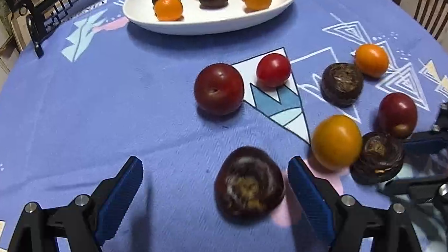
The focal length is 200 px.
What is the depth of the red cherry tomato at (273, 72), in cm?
17.1
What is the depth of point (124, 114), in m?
0.172
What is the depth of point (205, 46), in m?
0.216
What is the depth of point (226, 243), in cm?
10.2
